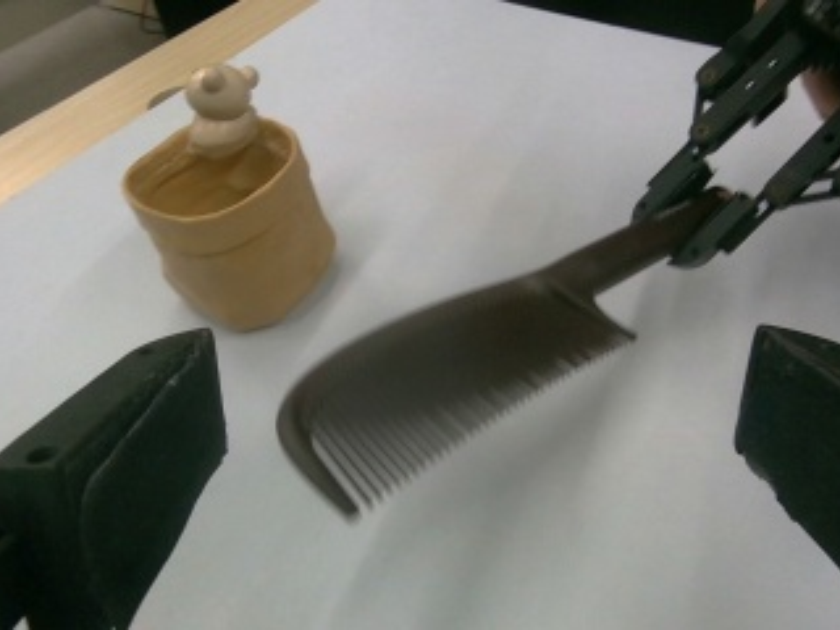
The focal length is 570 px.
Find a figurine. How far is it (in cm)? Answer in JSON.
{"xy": [219, 190], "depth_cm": 28.1}
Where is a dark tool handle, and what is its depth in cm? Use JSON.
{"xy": [633, 248], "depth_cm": 21.6}
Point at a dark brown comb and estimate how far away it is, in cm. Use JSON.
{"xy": [400, 395], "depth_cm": 17.0}
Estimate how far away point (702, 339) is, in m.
0.284
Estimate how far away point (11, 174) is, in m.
0.390
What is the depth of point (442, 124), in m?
0.396
